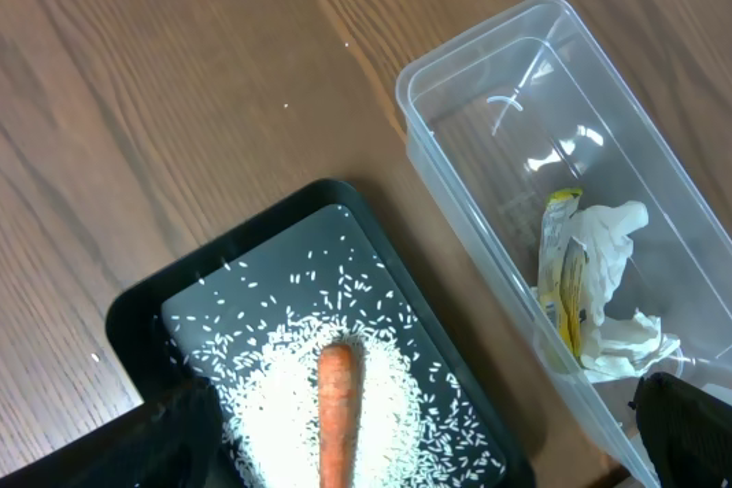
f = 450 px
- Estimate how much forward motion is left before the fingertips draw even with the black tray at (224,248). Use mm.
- 210 millimetres
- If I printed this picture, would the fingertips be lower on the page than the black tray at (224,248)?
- yes
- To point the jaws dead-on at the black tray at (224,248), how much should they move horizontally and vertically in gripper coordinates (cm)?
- left by 14.3 centimetres and down by 7.1 centimetres
